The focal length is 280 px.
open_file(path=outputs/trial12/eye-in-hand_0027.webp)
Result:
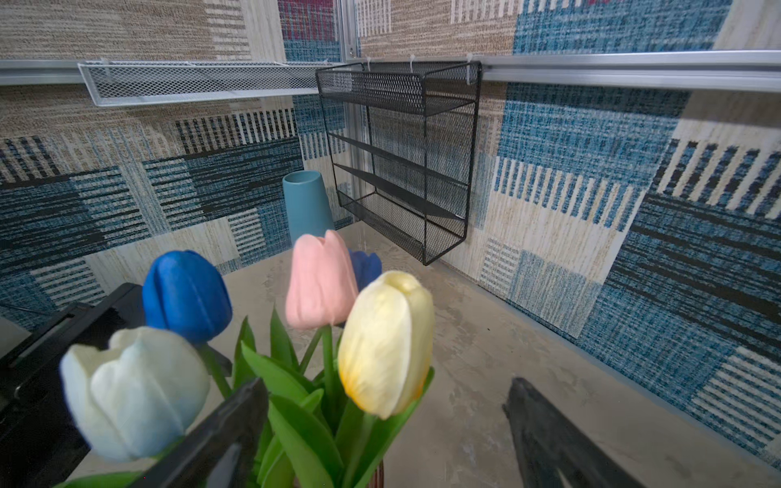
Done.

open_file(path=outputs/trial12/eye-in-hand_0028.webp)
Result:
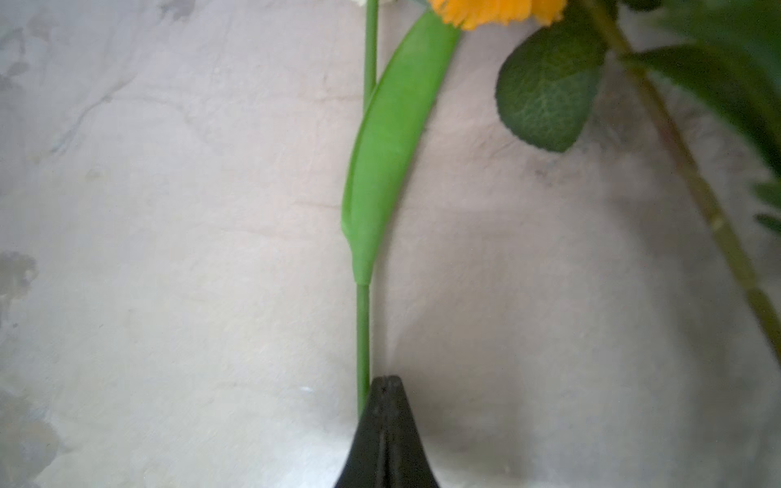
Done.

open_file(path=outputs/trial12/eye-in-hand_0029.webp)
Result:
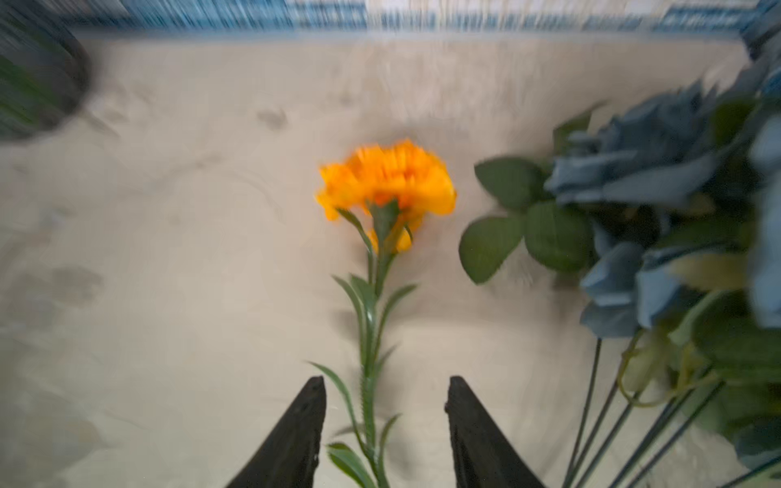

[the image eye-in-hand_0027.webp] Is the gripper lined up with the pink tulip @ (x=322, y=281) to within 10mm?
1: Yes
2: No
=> 2
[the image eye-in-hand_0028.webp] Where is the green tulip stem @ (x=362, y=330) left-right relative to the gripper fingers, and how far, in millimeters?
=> 8mm left.
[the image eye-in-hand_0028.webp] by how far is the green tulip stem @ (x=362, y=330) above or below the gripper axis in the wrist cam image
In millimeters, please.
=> 13mm up.
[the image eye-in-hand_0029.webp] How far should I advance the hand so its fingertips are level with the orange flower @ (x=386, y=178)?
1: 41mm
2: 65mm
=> 2
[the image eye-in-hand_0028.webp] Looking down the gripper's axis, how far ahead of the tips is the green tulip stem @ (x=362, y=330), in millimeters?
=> 16mm.
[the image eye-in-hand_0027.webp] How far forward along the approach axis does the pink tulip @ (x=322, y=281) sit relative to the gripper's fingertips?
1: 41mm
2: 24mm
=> 1
